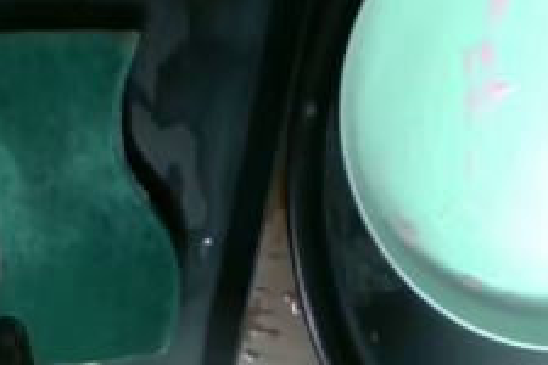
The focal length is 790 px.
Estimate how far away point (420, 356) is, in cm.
31.5
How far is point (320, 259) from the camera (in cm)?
30.1
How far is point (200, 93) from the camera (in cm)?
30.1
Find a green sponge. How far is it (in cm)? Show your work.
Location: (20, 86)
Opposite edges: (23, 33), (81, 362)
Span in pixels = sqrt((81 - 23)^2 + (362 - 33)^2) = 334 px
Physical span ≈ 11.2 cm
Depth = focal length * physical span / span in pixels = 790 * 11.2 / 334 = 26.5 cm
